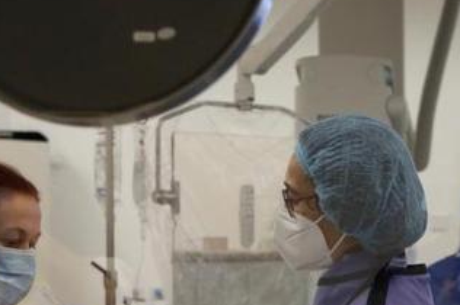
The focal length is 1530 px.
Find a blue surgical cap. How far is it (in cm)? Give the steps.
Position in the image: (364, 182)
Endpoints: (320, 121), (411, 244)
Span in the image = √((411 - 320)² + (244 - 121)²) = 153 px
Physical span ≈ 25.9 cm
Depth = focal length × physical span / span in the image = 1530 × 25.9 / 153 = 259.0 cm
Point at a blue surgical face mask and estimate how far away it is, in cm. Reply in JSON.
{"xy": [2, 278], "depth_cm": 248.5}
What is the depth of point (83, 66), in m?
2.169
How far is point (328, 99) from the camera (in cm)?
305.9
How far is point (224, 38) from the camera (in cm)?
216.3
